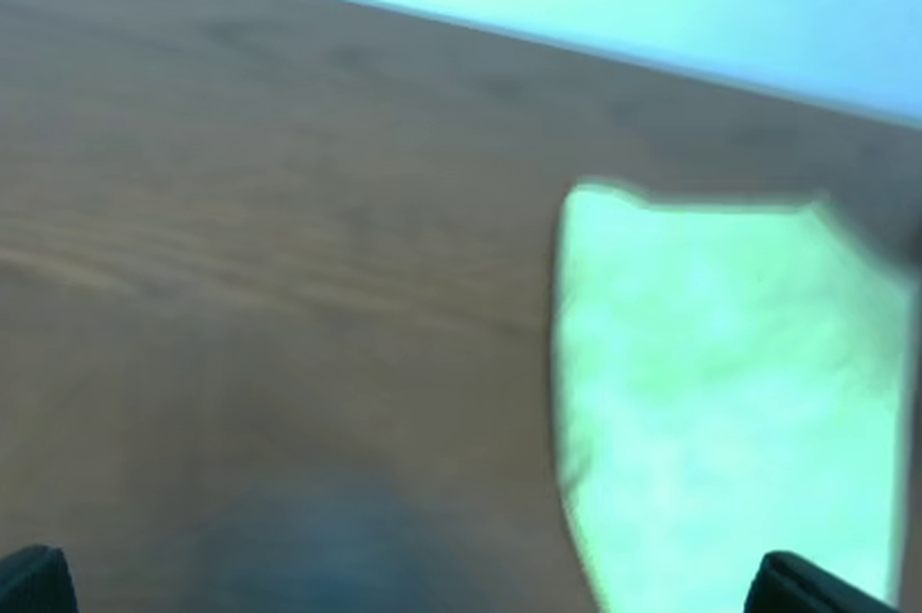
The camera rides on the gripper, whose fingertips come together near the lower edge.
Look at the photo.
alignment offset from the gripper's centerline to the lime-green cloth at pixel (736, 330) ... Right by 18.2cm, down by 10.4cm
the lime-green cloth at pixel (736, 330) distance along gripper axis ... 28.6cm
